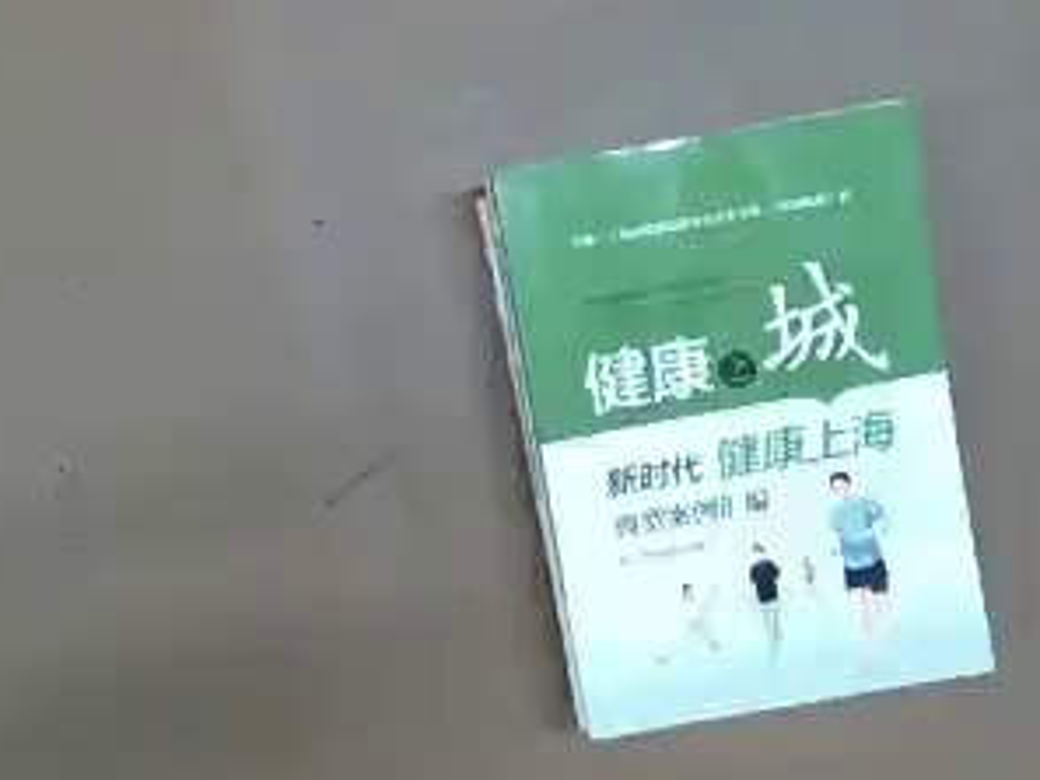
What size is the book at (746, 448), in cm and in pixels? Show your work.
Actual size: about 23.8 cm
Edge pixels: (693, 139), (790, 704)
Apparent size = sqrt((790 - 693)^2 + (704 - 139)^2) = 573 px
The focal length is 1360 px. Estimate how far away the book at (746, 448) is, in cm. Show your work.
Distance from the camera = focal length * actual size / apparent size = 1360 * 23.8 / 573 = 56.5 cm
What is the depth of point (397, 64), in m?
0.587
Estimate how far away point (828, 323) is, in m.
0.556
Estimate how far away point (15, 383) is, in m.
0.588
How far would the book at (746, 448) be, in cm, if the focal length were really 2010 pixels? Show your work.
Distance from the camera = focal length * actual size / apparent size = 2010 * 23.8 / 573 = 83.5 cm
